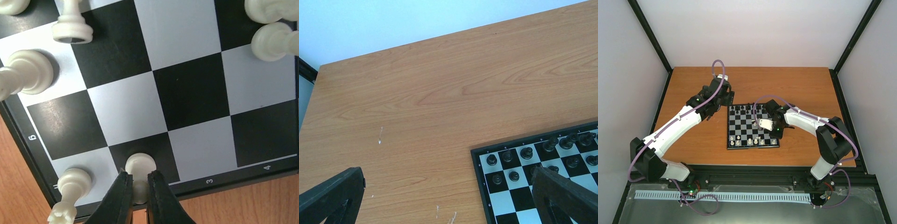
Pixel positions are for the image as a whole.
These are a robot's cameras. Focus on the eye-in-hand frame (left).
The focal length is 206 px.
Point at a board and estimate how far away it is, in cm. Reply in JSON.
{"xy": [189, 88], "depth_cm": 9.6}
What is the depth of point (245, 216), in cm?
14.3
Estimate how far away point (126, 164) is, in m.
0.109
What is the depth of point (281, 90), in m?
0.096
